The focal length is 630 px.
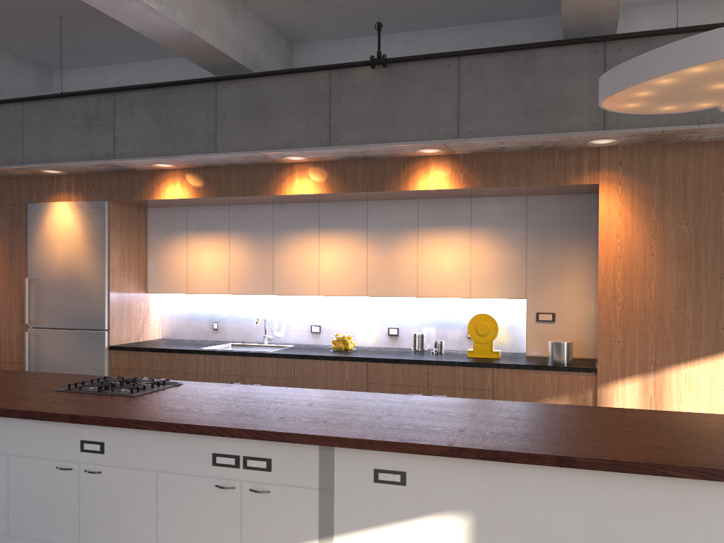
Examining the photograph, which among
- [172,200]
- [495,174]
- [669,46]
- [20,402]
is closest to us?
[669,46]

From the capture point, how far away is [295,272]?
19.9 feet

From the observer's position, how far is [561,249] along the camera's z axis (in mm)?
5342

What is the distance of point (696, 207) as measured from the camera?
4.53 m

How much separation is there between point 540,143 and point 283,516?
3.11 meters

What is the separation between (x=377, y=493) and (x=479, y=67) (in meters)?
3.04

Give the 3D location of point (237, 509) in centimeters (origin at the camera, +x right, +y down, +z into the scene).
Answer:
(-78, 117, 326)

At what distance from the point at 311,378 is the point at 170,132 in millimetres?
2394

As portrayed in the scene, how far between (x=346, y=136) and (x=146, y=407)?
2.44 metres

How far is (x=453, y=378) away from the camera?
5.07 meters

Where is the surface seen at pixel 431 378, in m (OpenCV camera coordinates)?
(0.35, 0.76, 5.12)

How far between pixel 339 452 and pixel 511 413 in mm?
1025

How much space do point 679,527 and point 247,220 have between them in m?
4.72

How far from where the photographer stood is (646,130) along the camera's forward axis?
164 inches

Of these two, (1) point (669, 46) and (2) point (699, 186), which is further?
(2) point (699, 186)

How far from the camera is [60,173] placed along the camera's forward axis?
6.10 metres

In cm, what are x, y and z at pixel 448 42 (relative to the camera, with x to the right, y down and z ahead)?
(54, -218, 561)

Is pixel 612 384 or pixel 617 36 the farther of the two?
pixel 612 384

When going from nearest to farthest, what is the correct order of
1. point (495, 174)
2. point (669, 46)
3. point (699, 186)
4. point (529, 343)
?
point (669, 46) < point (699, 186) < point (495, 174) < point (529, 343)

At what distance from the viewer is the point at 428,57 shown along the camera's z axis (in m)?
4.50

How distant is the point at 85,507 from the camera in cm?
354

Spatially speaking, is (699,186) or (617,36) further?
(699,186)

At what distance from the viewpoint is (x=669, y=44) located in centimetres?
283
